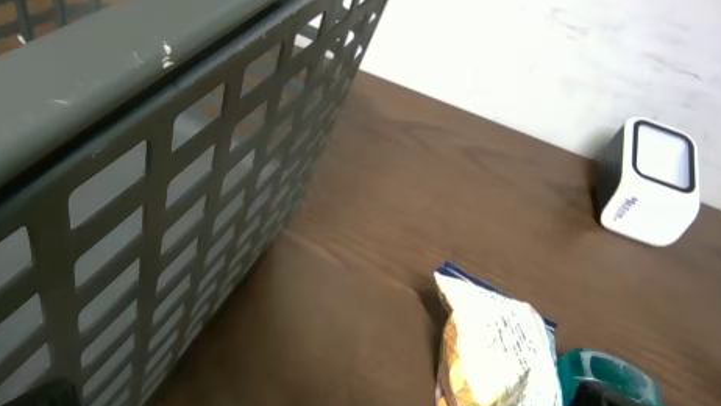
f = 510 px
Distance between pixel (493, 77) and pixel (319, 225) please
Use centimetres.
It comes to 33.9 cm.
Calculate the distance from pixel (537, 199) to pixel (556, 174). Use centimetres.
~7.2 cm
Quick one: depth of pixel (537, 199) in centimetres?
Roughly 57.8 cm.
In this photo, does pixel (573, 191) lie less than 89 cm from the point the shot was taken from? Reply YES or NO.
YES
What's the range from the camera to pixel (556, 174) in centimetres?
63.0 cm, roughly.
